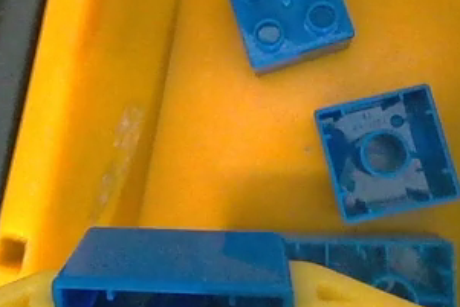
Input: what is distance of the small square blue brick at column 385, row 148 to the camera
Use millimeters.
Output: 164 mm
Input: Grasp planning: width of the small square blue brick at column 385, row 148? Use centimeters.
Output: 3 cm
